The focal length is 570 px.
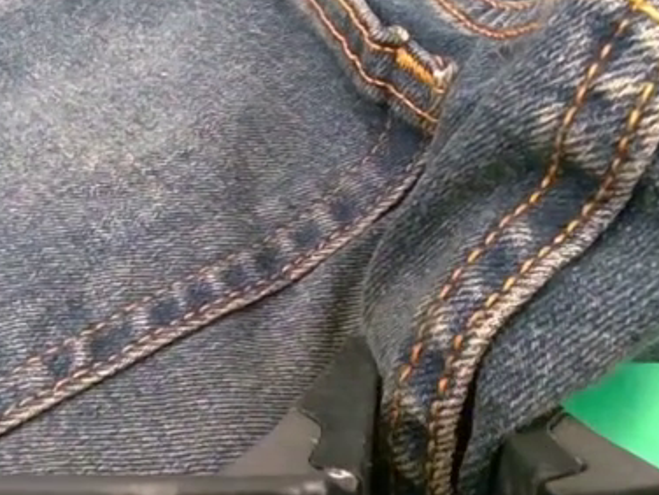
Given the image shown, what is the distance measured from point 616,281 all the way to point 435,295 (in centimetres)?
2.5

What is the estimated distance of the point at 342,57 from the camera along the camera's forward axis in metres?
0.189

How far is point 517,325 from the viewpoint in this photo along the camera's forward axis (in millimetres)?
79

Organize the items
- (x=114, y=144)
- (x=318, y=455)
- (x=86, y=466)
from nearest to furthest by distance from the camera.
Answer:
(x=318, y=455)
(x=86, y=466)
(x=114, y=144)

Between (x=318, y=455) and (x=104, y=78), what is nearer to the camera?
(x=318, y=455)

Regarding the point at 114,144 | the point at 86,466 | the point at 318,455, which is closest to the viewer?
the point at 318,455

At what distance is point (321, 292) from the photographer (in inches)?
5.68

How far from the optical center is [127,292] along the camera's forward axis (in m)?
0.150

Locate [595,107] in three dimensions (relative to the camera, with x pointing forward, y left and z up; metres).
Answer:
(0.079, -0.037, 0.020)

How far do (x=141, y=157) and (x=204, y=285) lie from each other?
0.050 m

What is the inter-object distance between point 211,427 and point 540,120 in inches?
3.72

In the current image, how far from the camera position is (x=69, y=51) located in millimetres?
197

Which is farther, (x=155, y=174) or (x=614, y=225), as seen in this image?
(x=155, y=174)

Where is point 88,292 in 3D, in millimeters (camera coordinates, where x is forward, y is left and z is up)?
(149, 63, -12)

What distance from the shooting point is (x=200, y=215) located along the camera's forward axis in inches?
6.42

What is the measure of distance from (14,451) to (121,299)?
1.67 inches

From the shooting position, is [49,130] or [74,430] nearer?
[74,430]

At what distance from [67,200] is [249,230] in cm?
5.4

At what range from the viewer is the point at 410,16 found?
0.180 m

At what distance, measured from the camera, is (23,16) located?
0.203 m

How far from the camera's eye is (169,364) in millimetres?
139

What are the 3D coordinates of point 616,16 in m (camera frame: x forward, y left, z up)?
(0.079, -0.040, 0.032)

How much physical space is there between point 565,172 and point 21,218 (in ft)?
0.473
